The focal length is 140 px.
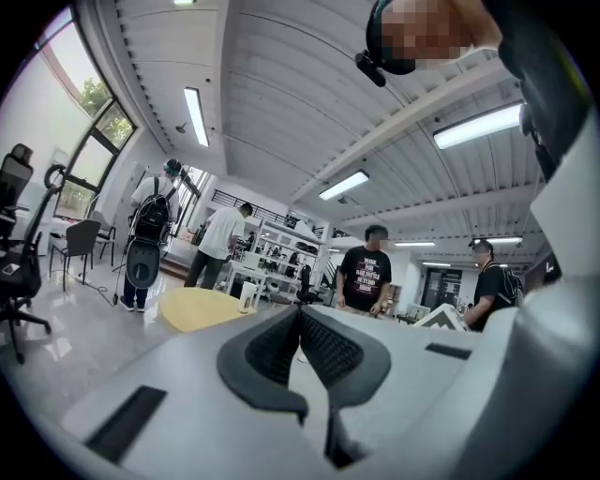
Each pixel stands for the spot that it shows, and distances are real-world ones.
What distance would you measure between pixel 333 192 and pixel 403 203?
161.5cm

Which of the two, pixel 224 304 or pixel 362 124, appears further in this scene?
pixel 362 124

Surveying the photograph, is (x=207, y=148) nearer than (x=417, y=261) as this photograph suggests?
Yes

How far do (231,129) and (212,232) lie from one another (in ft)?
5.750

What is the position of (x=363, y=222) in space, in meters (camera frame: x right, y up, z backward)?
(1.863, 0.444, -3.873)

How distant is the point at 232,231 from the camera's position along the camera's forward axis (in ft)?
5.935

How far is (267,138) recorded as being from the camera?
1.986 meters

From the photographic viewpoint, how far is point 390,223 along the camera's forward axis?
3587 mm

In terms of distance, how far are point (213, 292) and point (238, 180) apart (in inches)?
134.09

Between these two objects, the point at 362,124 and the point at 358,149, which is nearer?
the point at 362,124

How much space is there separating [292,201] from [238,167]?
1.669m

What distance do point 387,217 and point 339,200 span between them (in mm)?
1443

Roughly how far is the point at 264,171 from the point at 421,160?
116.21 inches

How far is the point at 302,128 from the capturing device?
1670 millimetres

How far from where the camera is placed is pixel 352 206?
3.474 metres

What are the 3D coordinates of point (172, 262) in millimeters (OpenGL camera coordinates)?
(-2893, -577, -2582)

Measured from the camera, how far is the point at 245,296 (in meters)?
0.787

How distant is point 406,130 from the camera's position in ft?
3.819

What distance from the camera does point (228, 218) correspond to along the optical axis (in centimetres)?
178.7

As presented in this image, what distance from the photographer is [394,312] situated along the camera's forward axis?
14.855ft

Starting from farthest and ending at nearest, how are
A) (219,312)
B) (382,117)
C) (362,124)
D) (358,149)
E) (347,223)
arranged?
(347,223)
(358,149)
(362,124)
(382,117)
(219,312)

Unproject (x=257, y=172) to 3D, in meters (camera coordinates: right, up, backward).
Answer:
(-0.999, 1.561, -3.138)

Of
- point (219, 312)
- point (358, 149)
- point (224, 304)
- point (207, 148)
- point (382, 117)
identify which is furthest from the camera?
point (207, 148)
